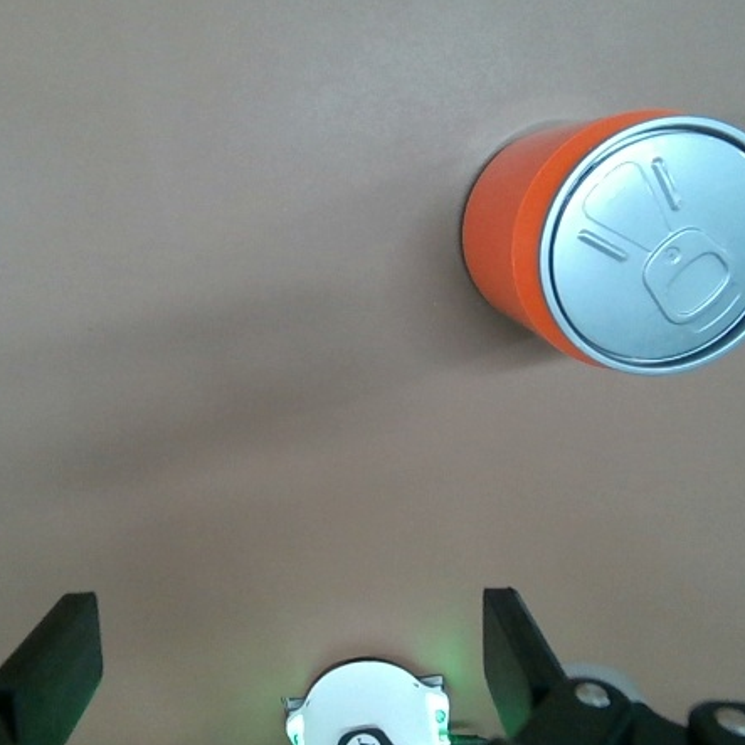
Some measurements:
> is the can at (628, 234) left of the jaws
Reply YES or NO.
NO
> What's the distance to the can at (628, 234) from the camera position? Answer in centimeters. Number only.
41.1
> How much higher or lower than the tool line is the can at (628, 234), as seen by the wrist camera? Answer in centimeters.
11.1 up
